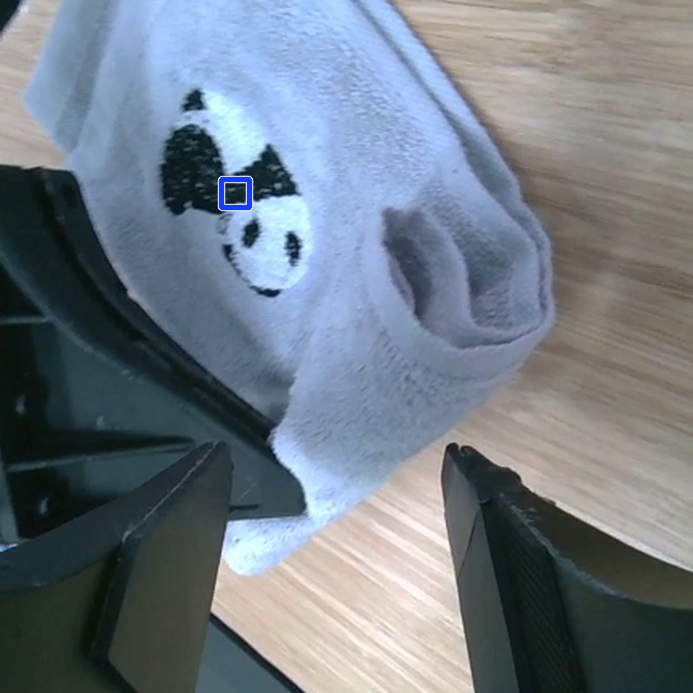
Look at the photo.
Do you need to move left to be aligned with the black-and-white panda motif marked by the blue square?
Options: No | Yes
Yes
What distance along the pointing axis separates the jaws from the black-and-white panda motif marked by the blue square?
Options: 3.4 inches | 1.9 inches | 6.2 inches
3.4 inches
